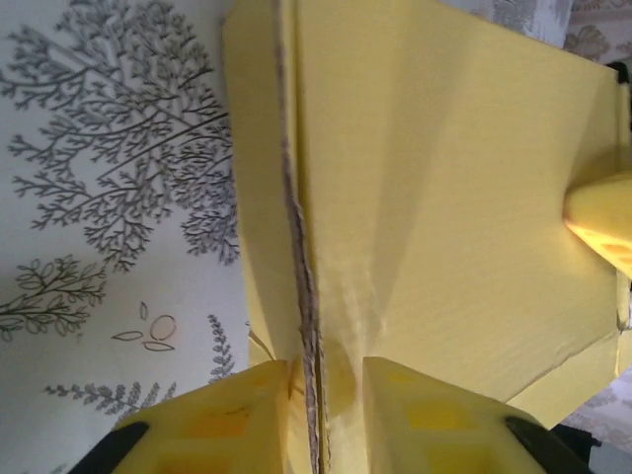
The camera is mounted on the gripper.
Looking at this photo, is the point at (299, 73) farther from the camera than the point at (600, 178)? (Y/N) N
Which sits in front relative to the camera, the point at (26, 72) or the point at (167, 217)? The point at (26, 72) is nearer the lens.
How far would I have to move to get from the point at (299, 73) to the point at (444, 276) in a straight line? Around 7.2 cm.
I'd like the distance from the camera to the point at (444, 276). 11.7 cm, roughly.
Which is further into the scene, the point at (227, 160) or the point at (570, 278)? The point at (570, 278) is further away.
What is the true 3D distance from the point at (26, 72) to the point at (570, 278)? Approximately 19.6 cm.
